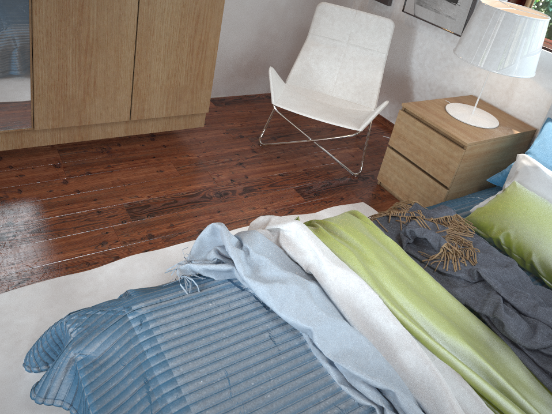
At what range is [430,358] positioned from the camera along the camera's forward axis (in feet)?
4.92

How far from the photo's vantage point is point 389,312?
1.57m

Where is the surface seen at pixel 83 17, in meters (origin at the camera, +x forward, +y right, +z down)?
(2.05, -0.83, -0.81)

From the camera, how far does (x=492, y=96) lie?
284cm

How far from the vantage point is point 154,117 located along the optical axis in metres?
2.55

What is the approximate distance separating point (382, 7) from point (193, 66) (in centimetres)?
160

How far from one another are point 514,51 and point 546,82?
465 millimetres

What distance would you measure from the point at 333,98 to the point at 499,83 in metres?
0.96

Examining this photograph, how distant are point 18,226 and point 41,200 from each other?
0.60 ft

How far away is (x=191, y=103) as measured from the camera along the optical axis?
262 cm

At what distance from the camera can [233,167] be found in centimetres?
275

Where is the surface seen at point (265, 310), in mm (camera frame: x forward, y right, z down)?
(1589, -32, 302)

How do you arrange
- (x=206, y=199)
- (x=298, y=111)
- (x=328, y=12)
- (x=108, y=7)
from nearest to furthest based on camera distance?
(x=108, y=7) < (x=206, y=199) < (x=298, y=111) < (x=328, y=12)

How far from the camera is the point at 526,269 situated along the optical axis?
1979 mm

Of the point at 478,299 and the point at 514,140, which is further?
the point at 514,140

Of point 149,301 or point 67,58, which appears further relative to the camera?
point 67,58

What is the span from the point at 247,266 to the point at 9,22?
1385 millimetres

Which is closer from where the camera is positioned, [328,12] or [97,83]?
[97,83]

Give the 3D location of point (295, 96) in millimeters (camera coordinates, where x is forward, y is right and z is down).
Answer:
(2946, 116, -654)

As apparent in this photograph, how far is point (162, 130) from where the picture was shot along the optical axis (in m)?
2.67

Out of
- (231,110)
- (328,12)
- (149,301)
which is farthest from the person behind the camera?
(231,110)

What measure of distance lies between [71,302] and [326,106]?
1791 mm

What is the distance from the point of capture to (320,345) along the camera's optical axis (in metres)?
1.46
